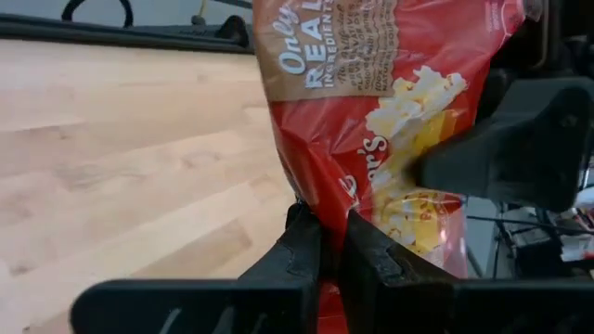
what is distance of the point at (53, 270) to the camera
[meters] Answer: Roughly 0.283 meters from the viewpoint.
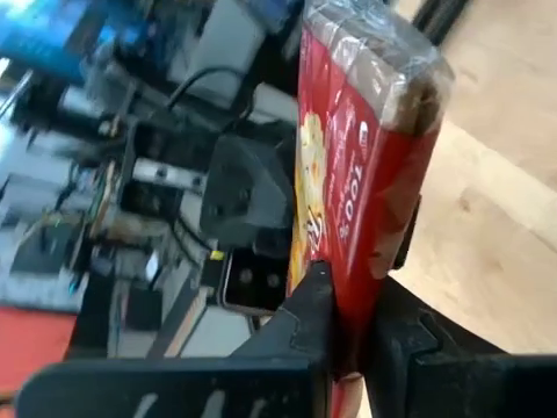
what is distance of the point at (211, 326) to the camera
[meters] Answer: Roughly 3.112 meters from the viewpoint.
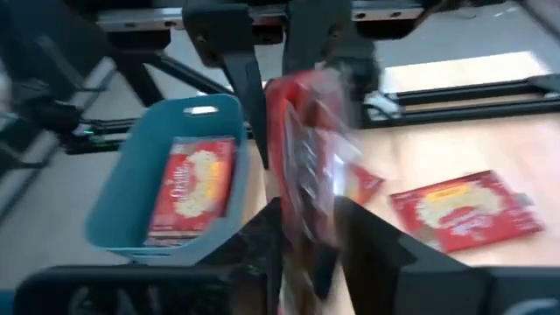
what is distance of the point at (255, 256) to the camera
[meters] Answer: Roughly 0.062 meters from the viewpoint.
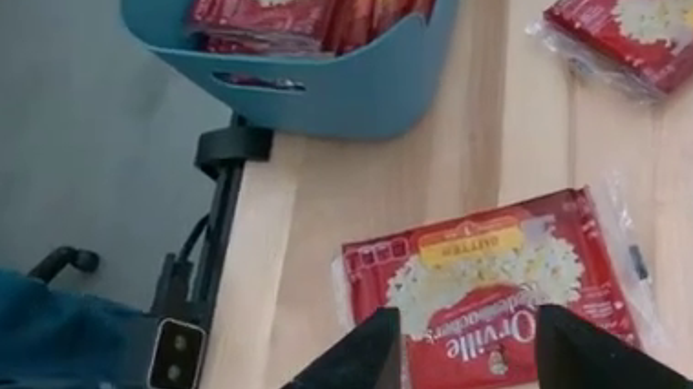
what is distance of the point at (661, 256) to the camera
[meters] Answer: Roughly 0.323 meters from the viewpoint.
